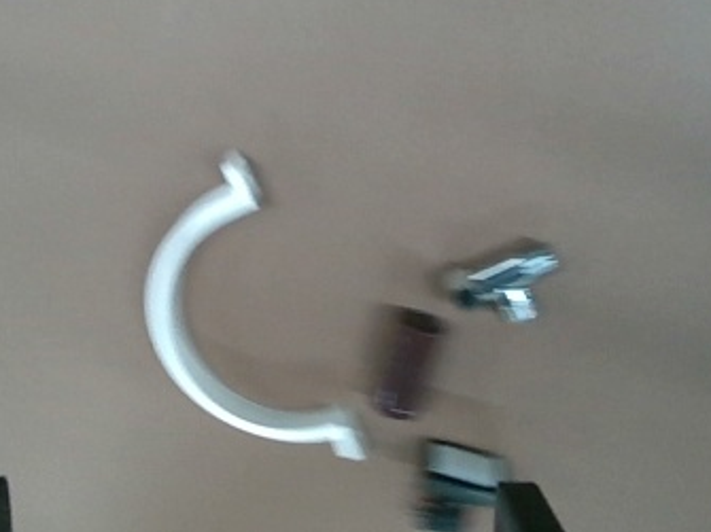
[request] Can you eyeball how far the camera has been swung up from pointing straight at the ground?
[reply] approximately 21 deg
